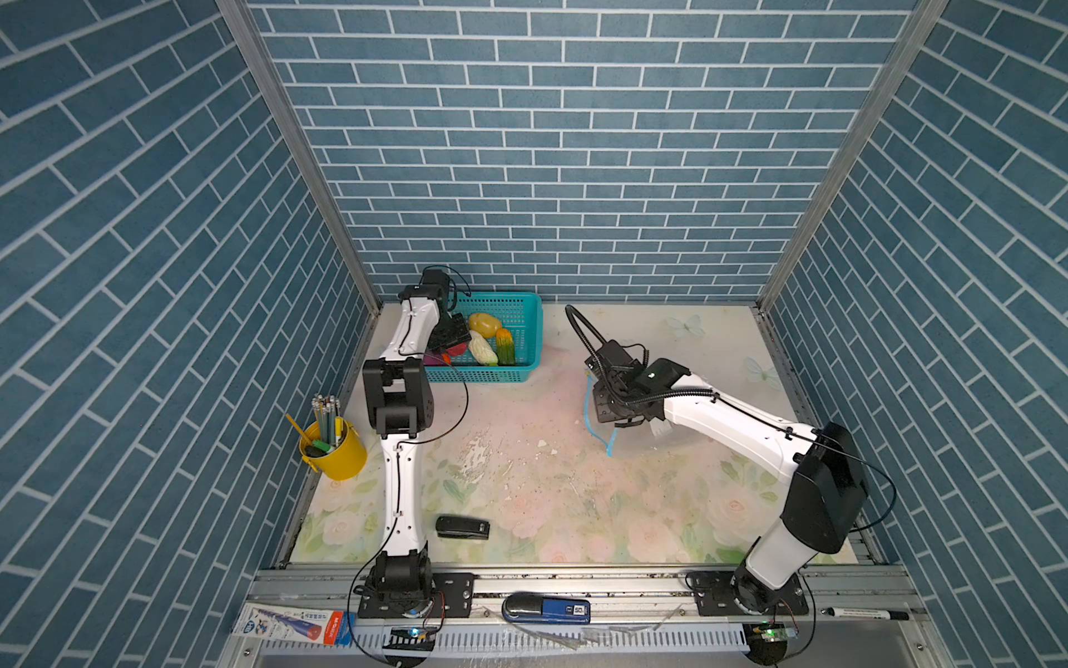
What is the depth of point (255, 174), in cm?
77.2
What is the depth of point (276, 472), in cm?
82.5
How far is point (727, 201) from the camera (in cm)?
101.1
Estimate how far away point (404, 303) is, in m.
0.790
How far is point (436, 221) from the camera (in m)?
1.052
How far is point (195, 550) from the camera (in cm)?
64.2
